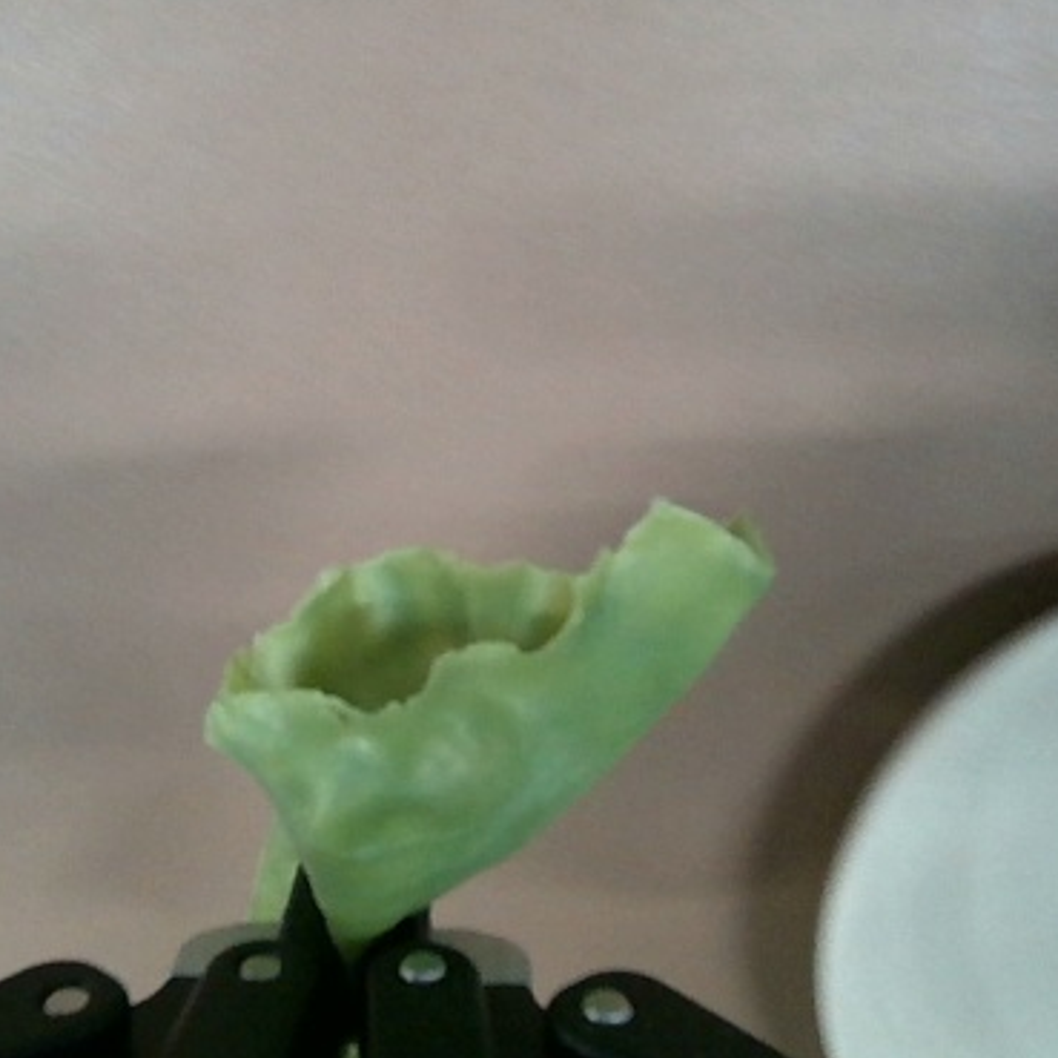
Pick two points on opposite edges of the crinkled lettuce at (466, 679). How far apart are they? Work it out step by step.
True span ≈ 3.8 cm
Edges: (363, 563), (573, 799)
Span in the image = √((573 − 363)² + (799 − 563)²) = 316 px
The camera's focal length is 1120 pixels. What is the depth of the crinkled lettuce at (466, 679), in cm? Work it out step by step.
Distance = focal length × true span / span in the image = 1120 × 3.8 / 316 = 13.5 cm
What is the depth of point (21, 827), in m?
0.278
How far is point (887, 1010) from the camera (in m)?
0.274
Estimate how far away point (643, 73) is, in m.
0.229
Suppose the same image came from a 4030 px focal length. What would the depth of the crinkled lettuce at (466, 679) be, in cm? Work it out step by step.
Distance = focal length × true span / span in the image = 4030 × 3.8 / 316 = 48.5 cm
